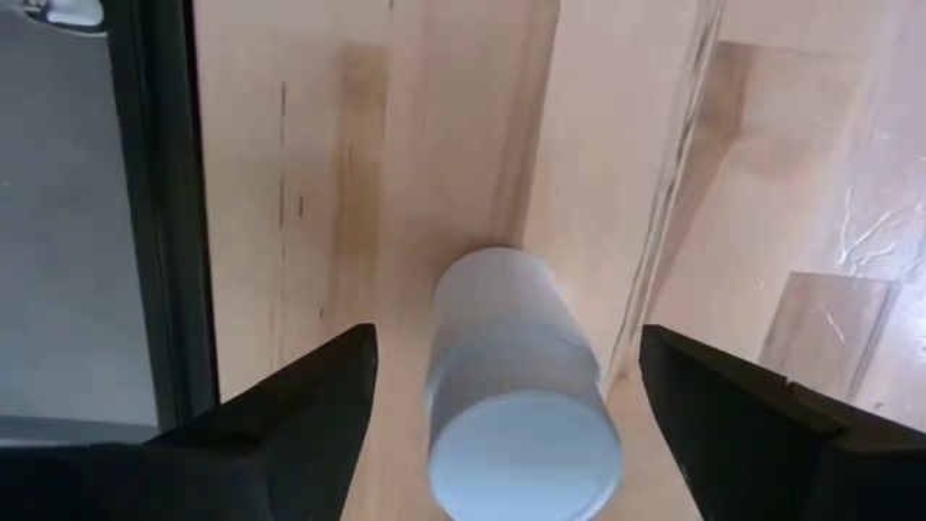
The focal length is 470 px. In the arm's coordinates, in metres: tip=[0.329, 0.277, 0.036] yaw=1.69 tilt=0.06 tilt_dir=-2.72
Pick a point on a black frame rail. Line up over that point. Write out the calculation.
Black frame rail: at (152, 217)
Where the gripper would land: (517, 341)
Error right in the image ≈ -0.106 m
Error up in the image ≈ 0.022 m
Image right, in the arm's axes = (cos(yaw), sin(yaw)) = (cos(1.69), sin(1.69)) = (-0.119, 0.993)
Image up, in the arm's axes = (-sin(yaw), cos(yaw)) = (-0.993, -0.119)
Move = error right × image right + error up × image up = -0.106 × (-0.119, 0.993) + 0.022 × (-0.993, -0.119) = (-0.009, -0.108) m
New position = tip + move = (0.329, 0.277) + (-0.009, -0.108) = (0.320, 0.169) m
Distance to move = √((-0.009)² + (-0.108)²) = 0.108 m
Already lined up (within 0.02 m)? 0.108 ≥ 0.02, so no
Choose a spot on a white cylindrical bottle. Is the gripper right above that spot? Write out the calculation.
White cylindrical bottle: at (515, 384)
Where the gripper would land: (517, 341)
Error right in the image ≈ -0.003 m
Error up in the image ≈ 0.006 m, after correcting for the viewing angle (in raw pixels, the point is below the landing spot)
Image right, in the arm's axes = (cos(yaw), sin(yaw)) = (cos(1.69), sin(1.69)) = (-0.119, 0.993)
Image up, in the arm's axes = (-sin(yaw), cos(yaw)) = (-0.993, -0.119)
Move = error right × image right + error up × image up = -0.003 × (-0.119, 0.993) + 0.006 × (-0.993, -0.119) = (-0.006, -0.004) m
New position = tip + move = (0.329, 0.277) + (-0.006, -0.004) = (0.323, 0.273) m
Distance to move = √((-0.006)² + (-0.004)²) = 0.007 m
Lined up (within 0.02 m)? 0.007 < 0.02, so yes
